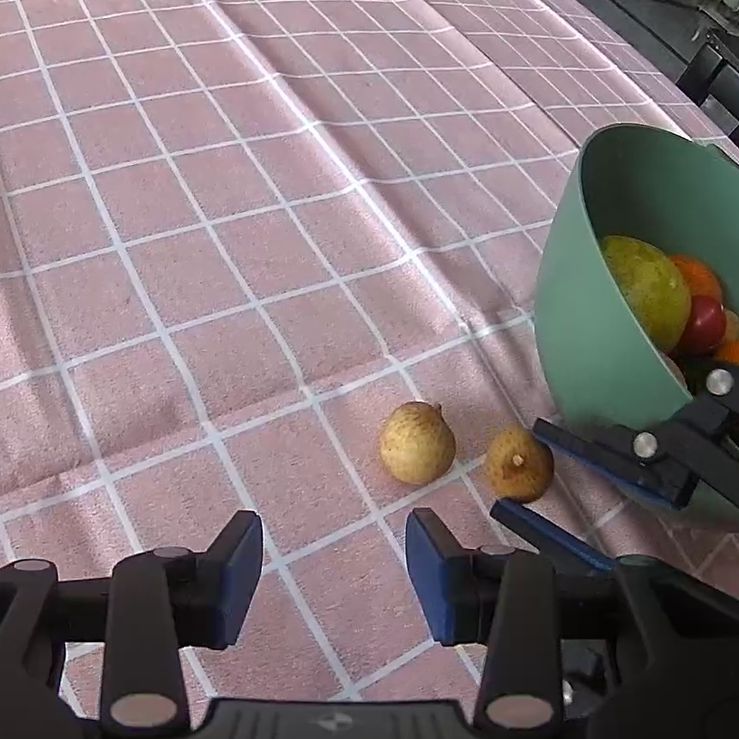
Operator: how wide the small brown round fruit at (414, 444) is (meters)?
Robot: 0.025 meters, roughly.
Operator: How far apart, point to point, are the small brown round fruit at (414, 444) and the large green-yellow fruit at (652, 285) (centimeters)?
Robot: Best guess: 11.9 centimeters.
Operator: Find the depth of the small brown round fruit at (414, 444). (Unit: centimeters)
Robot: I'd estimate 21.0 centimeters.
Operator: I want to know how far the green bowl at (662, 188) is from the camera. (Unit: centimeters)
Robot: 28.9 centimeters.
